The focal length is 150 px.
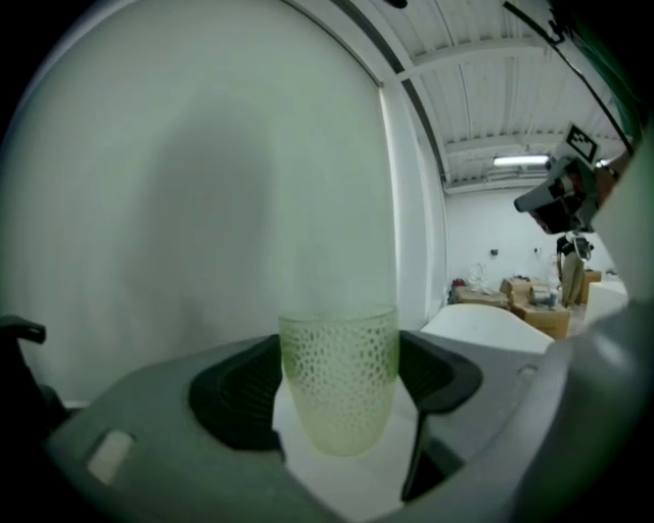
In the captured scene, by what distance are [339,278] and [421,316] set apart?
840 millimetres

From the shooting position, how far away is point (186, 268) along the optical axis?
183mm

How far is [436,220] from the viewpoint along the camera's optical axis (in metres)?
1.820

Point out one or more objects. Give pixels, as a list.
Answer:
- cup (339, 379)

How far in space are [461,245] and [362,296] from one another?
3.969m

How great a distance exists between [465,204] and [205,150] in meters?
4.772

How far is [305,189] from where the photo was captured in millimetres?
355

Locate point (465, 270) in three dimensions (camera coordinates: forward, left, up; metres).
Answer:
(2.932, -3.175, -0.238)

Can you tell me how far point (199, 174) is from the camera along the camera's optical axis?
192mm

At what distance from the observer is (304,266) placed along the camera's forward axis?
350 mm

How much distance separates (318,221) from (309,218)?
0.095 feet

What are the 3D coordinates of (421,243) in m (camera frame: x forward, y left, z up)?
(0.941, -0.611, 0.110)

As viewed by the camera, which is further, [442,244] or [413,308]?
[442,244]

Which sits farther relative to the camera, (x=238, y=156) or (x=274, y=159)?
(x=274, y=159)

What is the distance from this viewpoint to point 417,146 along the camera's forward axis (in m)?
0.960

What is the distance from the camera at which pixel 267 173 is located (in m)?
0.285

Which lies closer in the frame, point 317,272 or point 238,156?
point 238,156

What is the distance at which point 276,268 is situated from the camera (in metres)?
0.301
